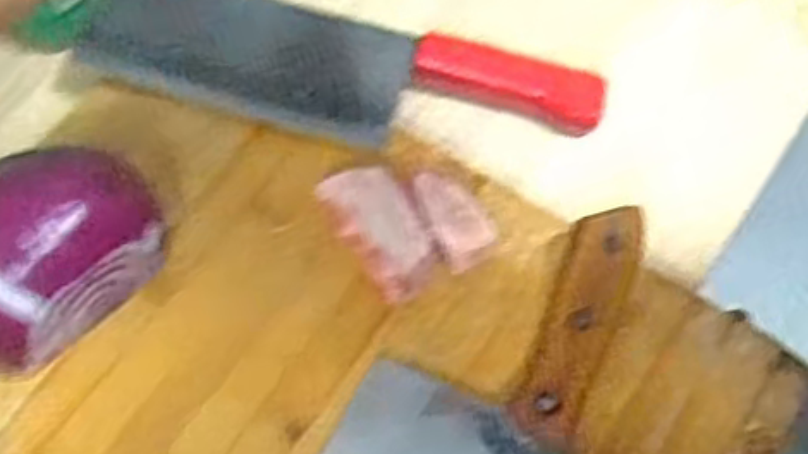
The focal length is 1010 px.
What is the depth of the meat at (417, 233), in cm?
46.6
